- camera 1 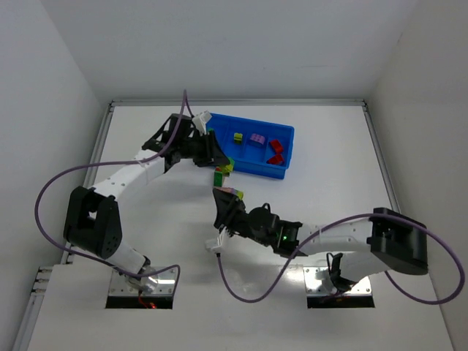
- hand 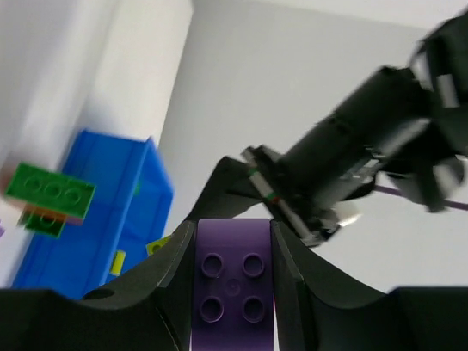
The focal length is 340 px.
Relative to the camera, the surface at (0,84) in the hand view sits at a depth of 269 millimetres.
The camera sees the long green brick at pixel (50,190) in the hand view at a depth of 290 millimetres.
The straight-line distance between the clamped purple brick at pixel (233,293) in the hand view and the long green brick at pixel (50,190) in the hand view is 231 millimetres.
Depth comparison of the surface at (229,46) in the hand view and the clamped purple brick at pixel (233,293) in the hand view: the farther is the surface at (229,46) in the hand view.
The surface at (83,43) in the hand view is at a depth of 369 millimetres.
